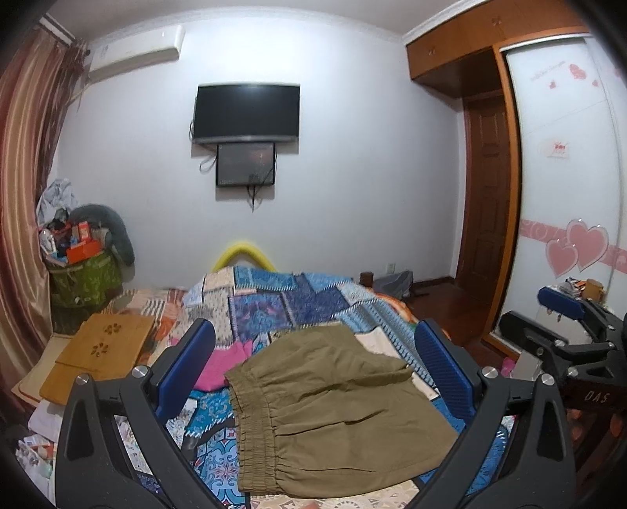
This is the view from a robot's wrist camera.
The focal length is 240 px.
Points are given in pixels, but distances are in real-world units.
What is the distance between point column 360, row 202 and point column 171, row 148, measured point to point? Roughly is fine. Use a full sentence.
Going straight from point column 360, row 202 to point column 171, row 148 covers 1.5m.
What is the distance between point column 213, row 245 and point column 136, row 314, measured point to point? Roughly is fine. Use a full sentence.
Going straight from point column 213, row 245 to point column 136, row 314 covers 0.9m.
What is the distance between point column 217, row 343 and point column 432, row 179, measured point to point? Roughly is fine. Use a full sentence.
Going straight from point column 217, row 343 to point column 432, row 179 covers 2.2m.
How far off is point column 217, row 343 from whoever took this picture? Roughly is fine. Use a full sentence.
Relative to the camera, point column 217, row 343 sits at a depth of 0.7m.
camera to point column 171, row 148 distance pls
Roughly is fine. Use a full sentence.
From where the picture was taken, point column 171, row 148 is about 1.3m away.
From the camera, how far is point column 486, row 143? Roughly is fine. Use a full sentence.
From where the picture was taken, point column 486, row 143 is about 1.7m away.
